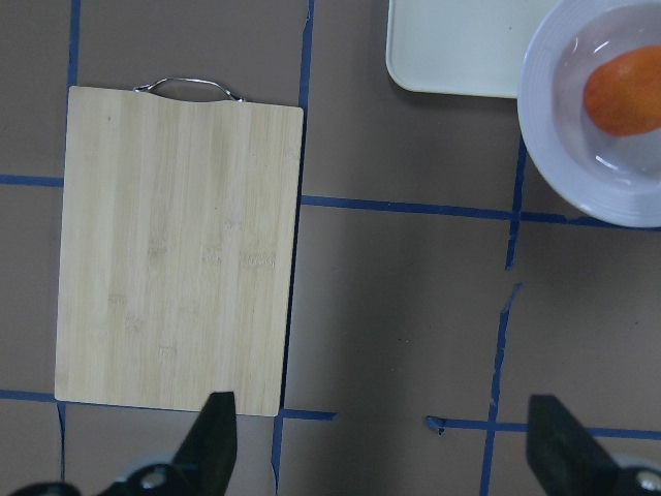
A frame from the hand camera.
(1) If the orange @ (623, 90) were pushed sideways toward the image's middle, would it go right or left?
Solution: left
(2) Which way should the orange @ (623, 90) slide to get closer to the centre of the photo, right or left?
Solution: left
